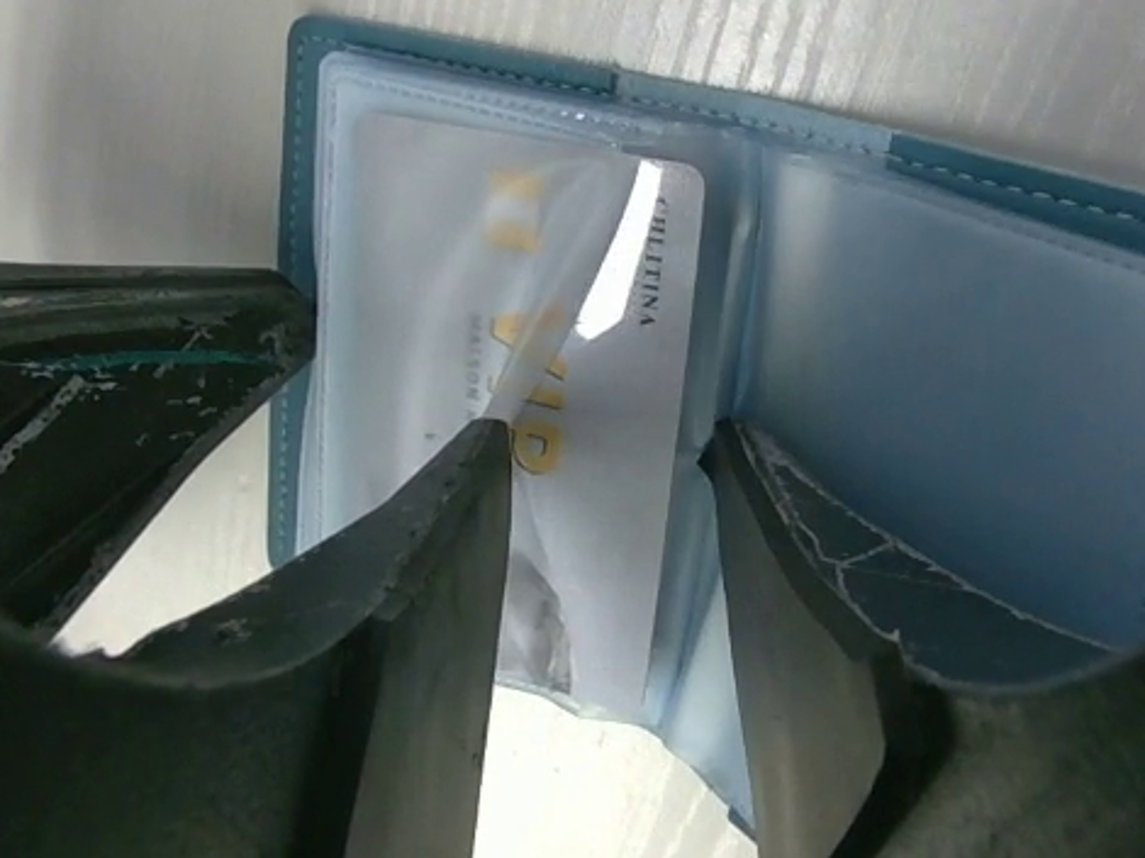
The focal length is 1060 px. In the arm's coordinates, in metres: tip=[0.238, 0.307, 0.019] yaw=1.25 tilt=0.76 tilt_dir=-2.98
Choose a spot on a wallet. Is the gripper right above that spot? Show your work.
Wallet: pixel (1075, 376)
Where the gripper would land: (618, 432)
Gap right in the picture ≈ 0.059 m
Gap up in the picture ≈ 0.014 m
Picture right, in the arm's axes = (cos(yaw), sin(yaw)) = (cos(1.25), sin(1.25)) = (0.315, 0.949)
Picture up, in the arm's axes = (-sin(yaw), cos(yaw)) = (-0.949, 0.315)
Move = gap right × picture right + gap up × picture up = 0.059 × (0.315, 0.949) + 0.014 × (-0.949, 0.315) = (0.005, 0.060) m
Goal = tip + move = (0.238, 0.307) + (0.005, 0.060) = (0.243, 0.367) m
Length of the move = √(0.005² + 0.060²) = 0.060 m
Lined up (within 0.02 m)? 0.060 ≥ 0.02, so no
